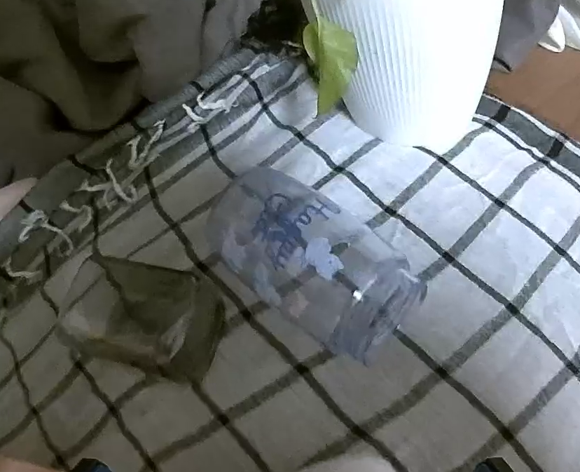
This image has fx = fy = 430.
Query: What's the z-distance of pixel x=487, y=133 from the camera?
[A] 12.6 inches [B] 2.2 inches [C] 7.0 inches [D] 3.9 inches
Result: A
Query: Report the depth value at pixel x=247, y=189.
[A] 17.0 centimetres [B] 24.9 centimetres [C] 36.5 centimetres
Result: B
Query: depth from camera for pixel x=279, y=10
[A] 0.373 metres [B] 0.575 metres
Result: A
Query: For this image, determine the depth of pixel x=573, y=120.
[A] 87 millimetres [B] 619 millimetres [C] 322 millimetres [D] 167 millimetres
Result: C
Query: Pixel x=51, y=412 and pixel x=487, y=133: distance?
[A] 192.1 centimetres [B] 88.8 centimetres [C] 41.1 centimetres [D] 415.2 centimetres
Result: C
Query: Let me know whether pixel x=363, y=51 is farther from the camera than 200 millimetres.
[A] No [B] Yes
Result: B
